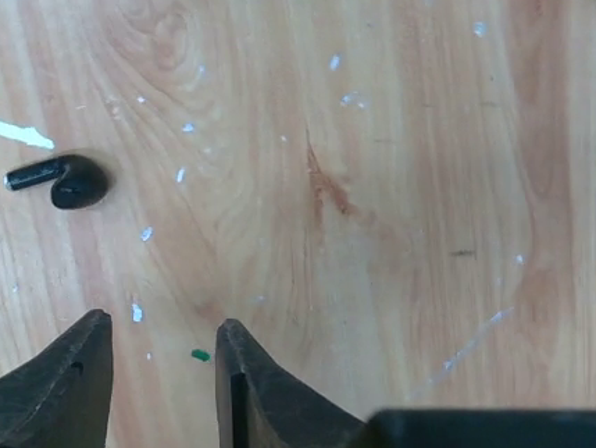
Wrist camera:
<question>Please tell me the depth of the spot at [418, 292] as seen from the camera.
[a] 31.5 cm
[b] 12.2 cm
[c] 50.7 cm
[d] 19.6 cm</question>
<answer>d</answer>
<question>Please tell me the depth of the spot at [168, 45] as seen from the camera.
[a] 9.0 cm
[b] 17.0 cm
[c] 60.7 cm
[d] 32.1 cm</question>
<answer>b</answer>
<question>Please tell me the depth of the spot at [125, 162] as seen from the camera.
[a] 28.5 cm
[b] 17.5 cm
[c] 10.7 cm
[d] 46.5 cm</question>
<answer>b</answer>
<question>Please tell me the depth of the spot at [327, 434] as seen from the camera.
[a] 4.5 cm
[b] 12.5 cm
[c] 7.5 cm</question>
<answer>c</answer>
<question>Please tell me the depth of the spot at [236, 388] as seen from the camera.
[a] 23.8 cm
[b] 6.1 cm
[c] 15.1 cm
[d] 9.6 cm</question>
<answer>d</answer>
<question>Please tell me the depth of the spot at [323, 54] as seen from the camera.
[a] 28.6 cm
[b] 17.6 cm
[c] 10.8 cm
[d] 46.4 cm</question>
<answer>b</answer>
